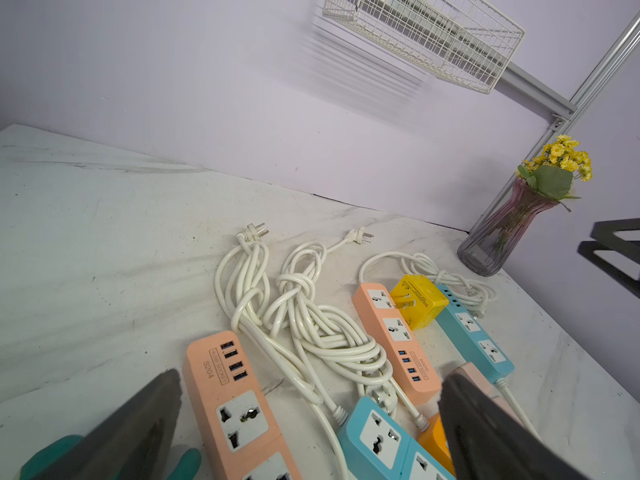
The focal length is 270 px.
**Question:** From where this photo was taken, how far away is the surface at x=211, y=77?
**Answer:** 46.7 centimeters

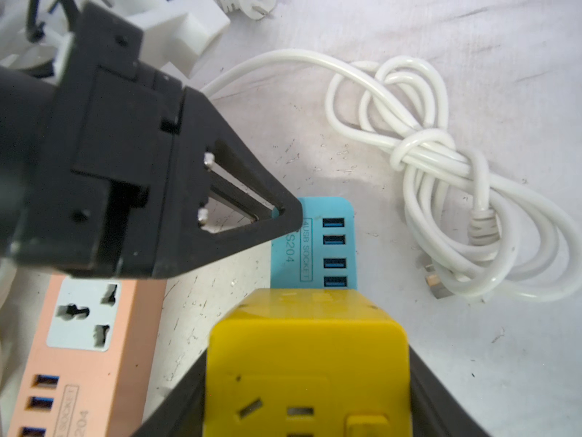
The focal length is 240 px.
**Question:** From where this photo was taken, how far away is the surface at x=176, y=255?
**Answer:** 8.2 centimeters

